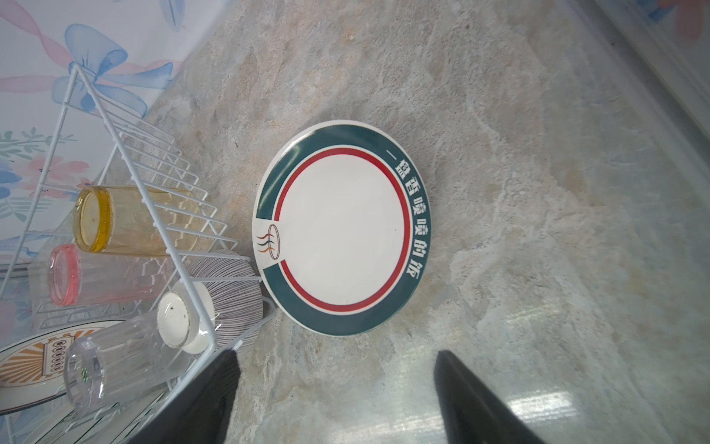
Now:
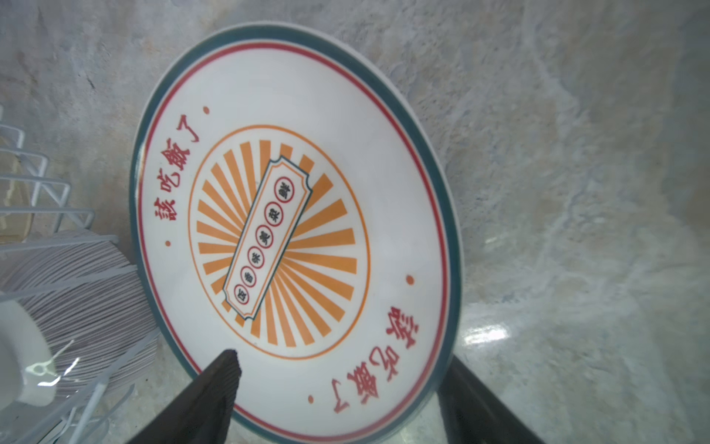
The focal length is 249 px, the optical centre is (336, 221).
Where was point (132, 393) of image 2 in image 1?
hidden
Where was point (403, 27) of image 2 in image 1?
[408, 106]
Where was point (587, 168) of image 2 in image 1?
[510, 165]
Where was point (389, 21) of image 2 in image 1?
[401, 104]
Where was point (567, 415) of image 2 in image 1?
[529, 324]
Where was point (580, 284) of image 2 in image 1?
[519, 231]
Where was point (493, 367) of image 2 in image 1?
[477, 294]
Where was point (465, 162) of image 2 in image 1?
[445, 168]
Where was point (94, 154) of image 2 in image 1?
[230, 183]
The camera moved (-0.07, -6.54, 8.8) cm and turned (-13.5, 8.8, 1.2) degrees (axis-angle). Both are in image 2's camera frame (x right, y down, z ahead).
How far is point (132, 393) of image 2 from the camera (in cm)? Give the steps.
In image 1: hidden, so can't triangulate
Estimated depth ≈ 23.5 cm
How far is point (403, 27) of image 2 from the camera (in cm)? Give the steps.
In image 1: (408, 106)
Lens distortion: small, but non-square pixels can throw off triangulation
Estimated depth ≈ 10.9 cm
